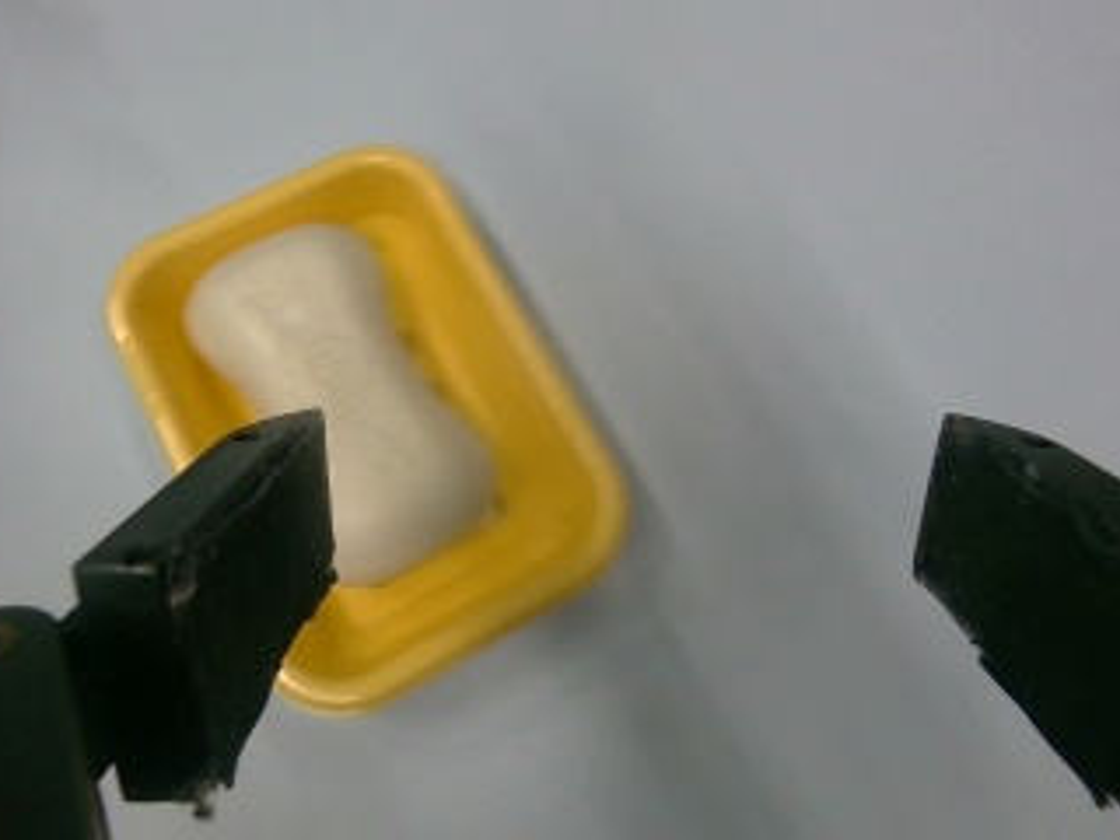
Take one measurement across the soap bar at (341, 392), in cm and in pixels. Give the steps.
Real span ≈ 8.8 cm
Opposite edges: (251, 247), (437, 548)
Apparent span = √((437 − 251)² + (548 − 247)²) = 354 px
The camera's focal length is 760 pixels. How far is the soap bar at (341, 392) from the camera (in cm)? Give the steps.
Distance = focal length × real span ÷ apparent span = 760 × 8.8 ÷ 354 = 18.9 cm
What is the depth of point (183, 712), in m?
0.07
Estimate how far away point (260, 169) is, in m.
0.24
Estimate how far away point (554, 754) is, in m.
0.20
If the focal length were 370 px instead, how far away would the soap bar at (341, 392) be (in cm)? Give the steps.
Distance = focal length × real span ÷ apparent span = 370 × 8.8 ÷ 354 = 9.2 cm
